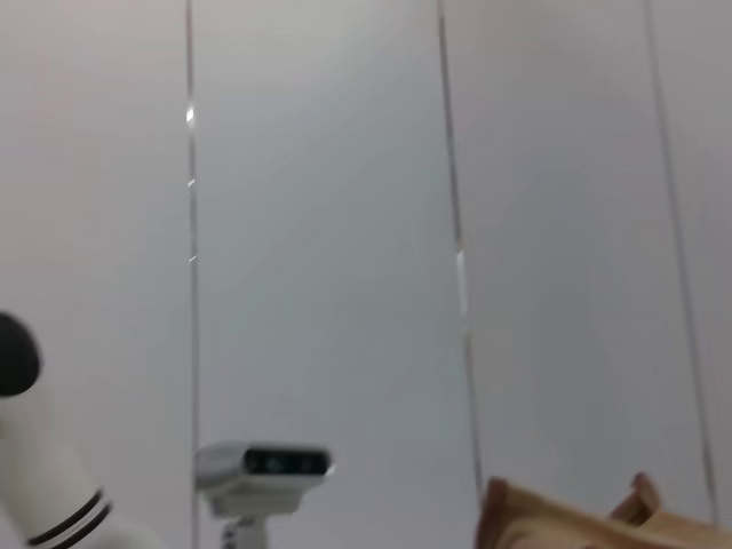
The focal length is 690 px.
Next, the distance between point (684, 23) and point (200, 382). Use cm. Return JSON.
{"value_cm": 65.0}
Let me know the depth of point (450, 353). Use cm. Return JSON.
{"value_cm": 95.4}
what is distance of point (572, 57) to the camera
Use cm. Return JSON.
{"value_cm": 78.3}
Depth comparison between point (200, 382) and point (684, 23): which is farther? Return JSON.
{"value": "point (200, 382)"}
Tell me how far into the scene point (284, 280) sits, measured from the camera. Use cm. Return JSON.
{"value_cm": 89.7}
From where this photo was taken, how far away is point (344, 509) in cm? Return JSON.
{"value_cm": 87.9}
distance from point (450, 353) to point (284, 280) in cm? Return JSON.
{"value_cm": 25.0}
